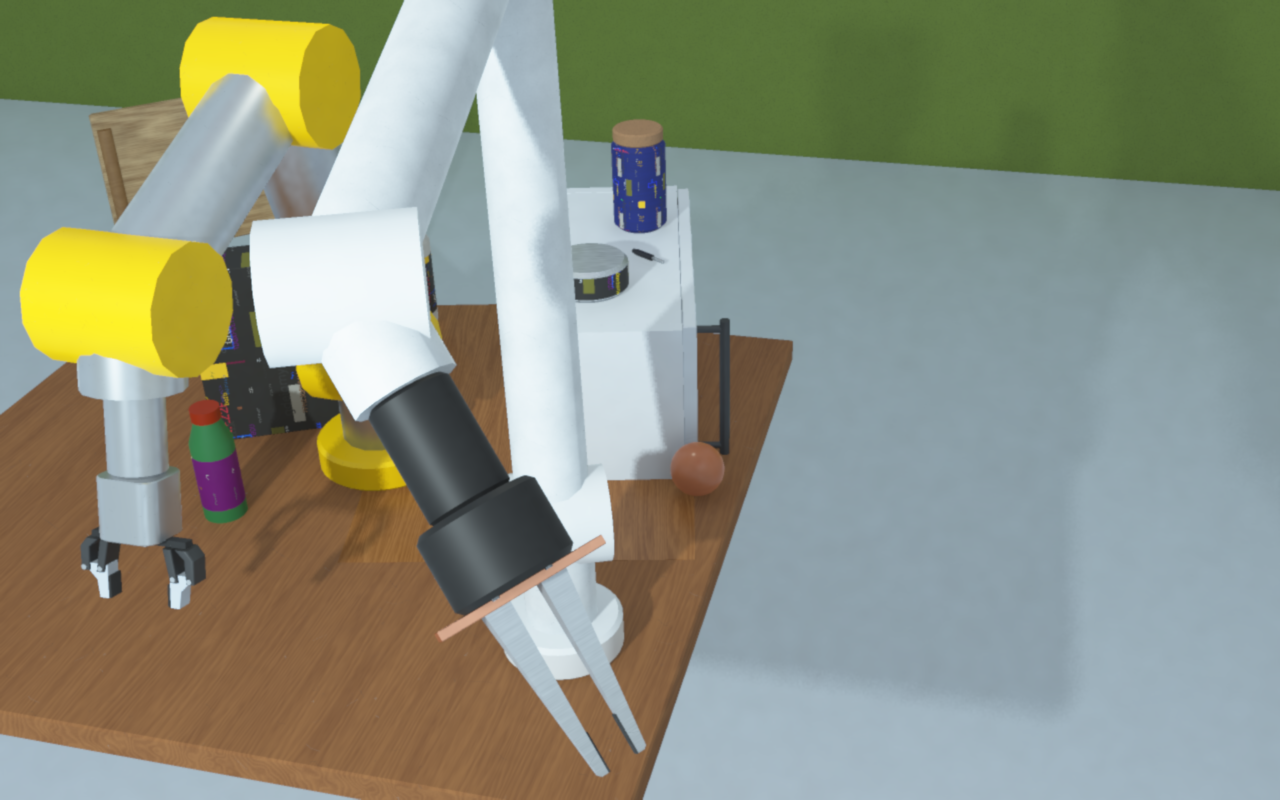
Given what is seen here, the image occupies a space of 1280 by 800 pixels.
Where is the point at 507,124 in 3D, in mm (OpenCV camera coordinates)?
(-101, -210, 1065)

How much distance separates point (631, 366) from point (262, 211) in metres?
1.817

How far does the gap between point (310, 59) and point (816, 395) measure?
235.8 centimetres

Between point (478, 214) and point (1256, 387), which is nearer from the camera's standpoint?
point (1256, 387)

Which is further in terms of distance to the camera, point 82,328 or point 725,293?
point 725,293

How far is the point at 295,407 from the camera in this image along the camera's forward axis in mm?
1599

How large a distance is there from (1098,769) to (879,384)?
1.318m

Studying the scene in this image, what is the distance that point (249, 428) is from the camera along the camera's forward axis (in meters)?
1.600

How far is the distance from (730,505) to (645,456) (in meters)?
0.107

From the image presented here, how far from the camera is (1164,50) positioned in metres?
4.343

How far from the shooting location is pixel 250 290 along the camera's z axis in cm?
151.9

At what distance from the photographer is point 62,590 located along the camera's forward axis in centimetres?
136.8

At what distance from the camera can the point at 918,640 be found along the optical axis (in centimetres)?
262.6

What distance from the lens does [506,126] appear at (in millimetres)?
1066

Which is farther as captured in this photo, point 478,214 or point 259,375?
point 478,214

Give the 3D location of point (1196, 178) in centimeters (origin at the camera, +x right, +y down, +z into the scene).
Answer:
(179.2, -71.3, 450.8)

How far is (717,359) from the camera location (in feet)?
5.694
